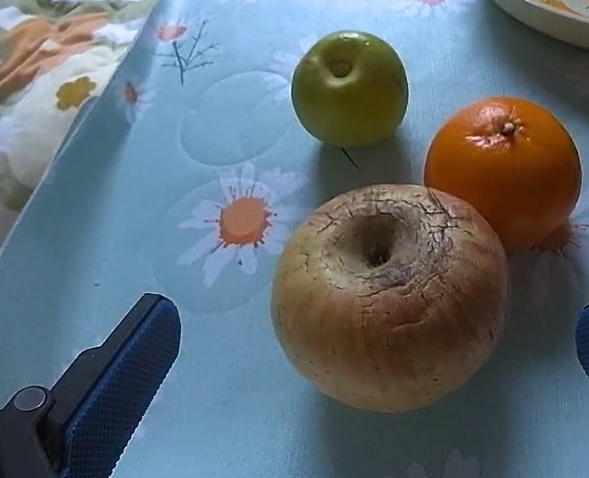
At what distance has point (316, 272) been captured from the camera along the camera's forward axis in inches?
5.06

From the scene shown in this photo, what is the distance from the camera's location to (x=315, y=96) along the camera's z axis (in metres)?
0.19

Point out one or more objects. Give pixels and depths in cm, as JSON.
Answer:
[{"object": "table", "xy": [247, 432], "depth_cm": 16.8}, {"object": "big orange", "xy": [503, 170], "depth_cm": 14.3}, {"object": "green apple", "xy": [350, 86], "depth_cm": 18.4}, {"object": "wrinkled apple", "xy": [389, 296], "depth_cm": 11.5}]

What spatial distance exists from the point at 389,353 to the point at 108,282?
15.6 centimetres

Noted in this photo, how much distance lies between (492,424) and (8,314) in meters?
0.20

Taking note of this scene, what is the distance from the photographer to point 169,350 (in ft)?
0.37

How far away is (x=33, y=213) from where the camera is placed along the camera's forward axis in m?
0.20

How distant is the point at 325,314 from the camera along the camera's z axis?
0.396 ft

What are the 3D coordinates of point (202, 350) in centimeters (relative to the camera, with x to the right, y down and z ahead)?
(-3.9, 4.7, 19.0)

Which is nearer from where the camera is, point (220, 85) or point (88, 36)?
point (220, 85)

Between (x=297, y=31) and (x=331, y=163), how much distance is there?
11.4 cm

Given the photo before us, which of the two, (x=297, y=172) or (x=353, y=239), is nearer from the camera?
(x=353, y=239)

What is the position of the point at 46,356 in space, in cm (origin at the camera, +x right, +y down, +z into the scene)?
(-11.7, 5.8, 19.4)

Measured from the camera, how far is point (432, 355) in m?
0.11

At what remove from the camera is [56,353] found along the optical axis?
0.20 m

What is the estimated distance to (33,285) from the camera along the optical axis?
19.4 centimetres

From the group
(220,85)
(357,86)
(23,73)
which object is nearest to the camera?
(357,86)

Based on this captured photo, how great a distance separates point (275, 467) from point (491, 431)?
0.08 meters
